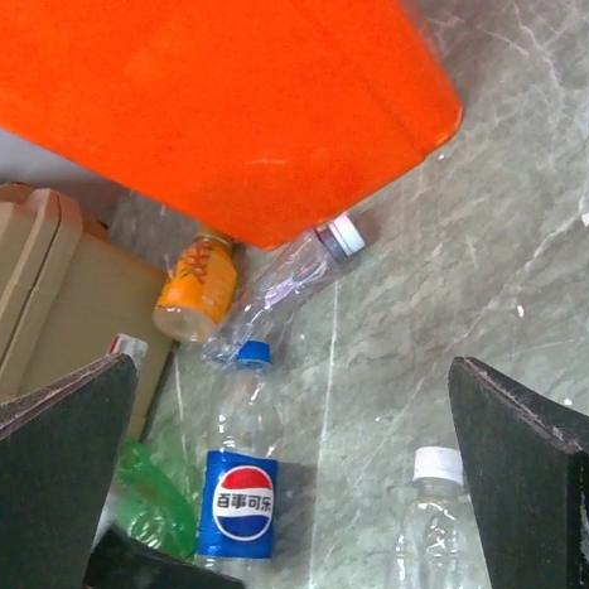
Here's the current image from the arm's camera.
1. Which gripper side, left or right, should face the white-capped bottle at (430, 530) for a sideways push, as the camera sees it?
A. left
B. right
B. right
2. If the Pepsi bottle at (245, 498) is dragged toward the white-capped bottle at (430, 530), which side of the Pepsi bottle at (245, 498) leads, left or right?
A. left
B. right
B. right
